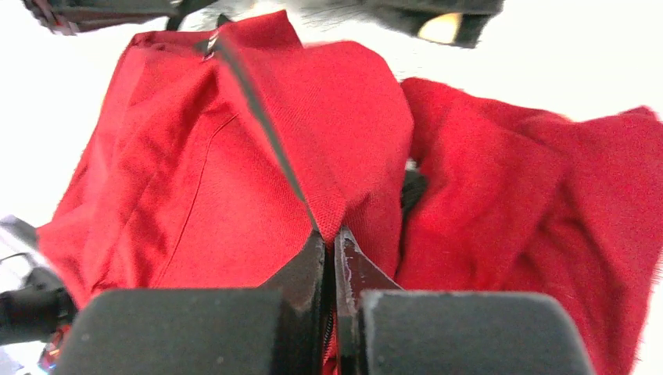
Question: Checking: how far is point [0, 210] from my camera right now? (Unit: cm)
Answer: 61.0 cm.

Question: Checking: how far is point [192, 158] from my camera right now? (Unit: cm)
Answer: 24.6 cm.

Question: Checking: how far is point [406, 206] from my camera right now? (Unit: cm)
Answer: 26.6 cm.

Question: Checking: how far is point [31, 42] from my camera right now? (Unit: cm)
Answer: 58.8 cm.

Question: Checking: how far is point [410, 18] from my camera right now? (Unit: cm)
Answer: 33.1 cm.

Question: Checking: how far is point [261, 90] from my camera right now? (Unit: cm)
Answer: 15.2 cm.

